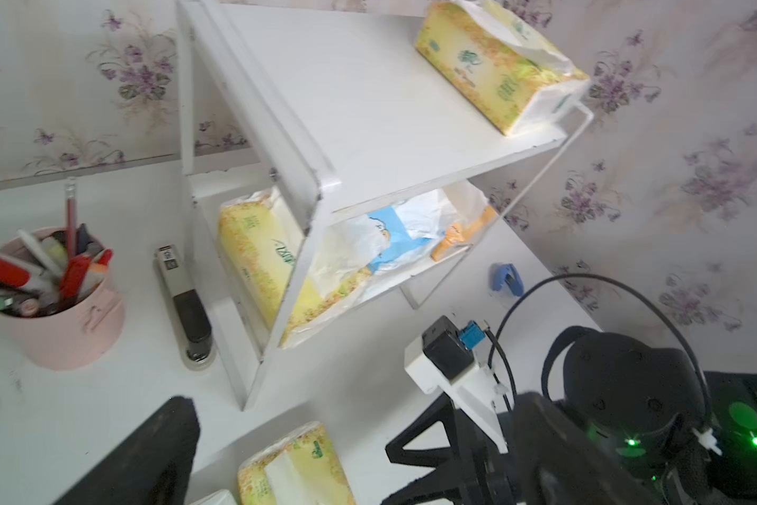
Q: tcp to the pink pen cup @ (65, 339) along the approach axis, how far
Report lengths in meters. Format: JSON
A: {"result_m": 0.186}
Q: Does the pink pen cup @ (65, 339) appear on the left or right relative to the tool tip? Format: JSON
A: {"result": "left"}
